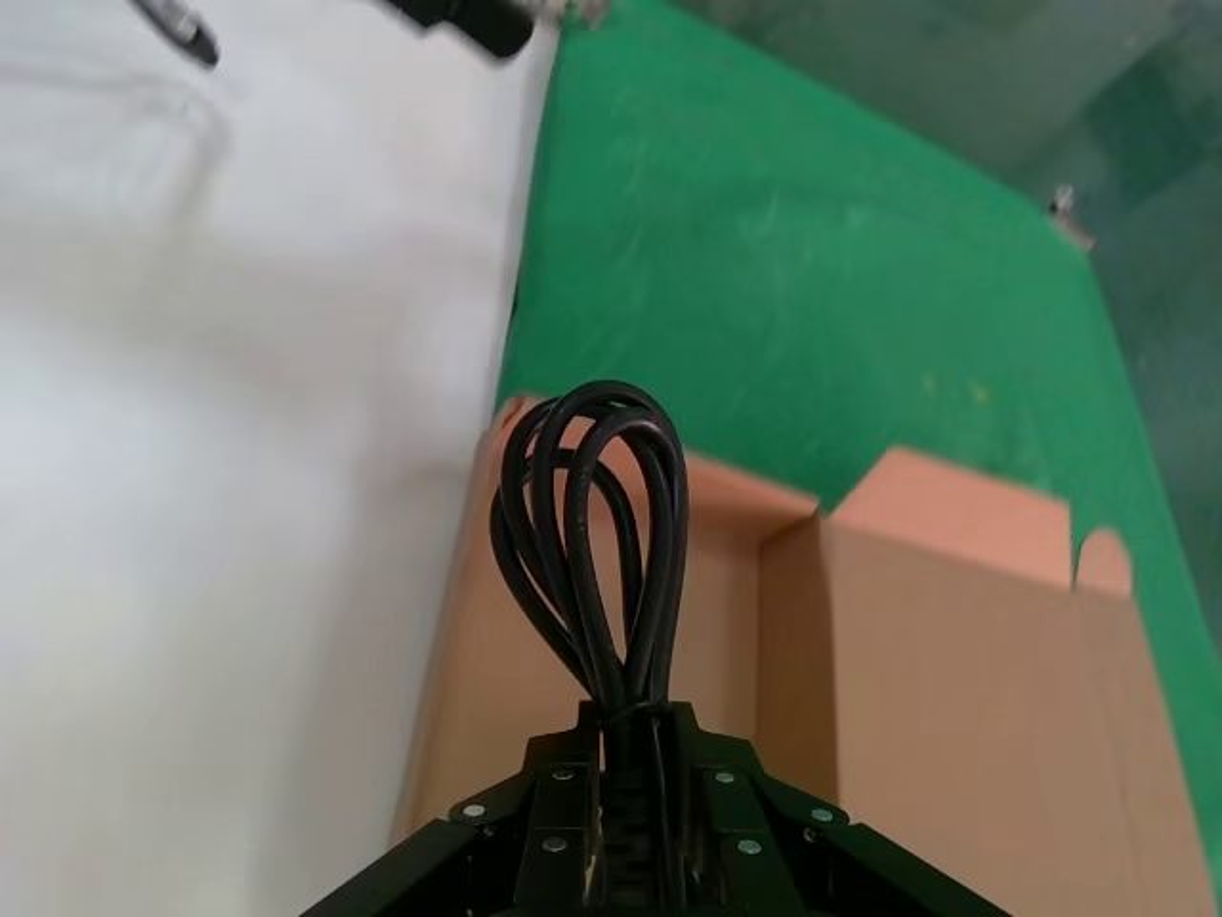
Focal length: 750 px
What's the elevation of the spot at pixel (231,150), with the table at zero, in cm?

~0.0 cm

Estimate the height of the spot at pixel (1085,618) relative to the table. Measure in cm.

~7.3 cm

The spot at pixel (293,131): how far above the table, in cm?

~0.0 cm

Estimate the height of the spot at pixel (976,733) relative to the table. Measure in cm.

~6.2 cm

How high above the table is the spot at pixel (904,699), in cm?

~5.6 cm

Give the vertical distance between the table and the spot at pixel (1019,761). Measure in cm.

~6.5 cm

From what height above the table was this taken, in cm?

~34.1 cm

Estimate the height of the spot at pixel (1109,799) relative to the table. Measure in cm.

~7.2 cm

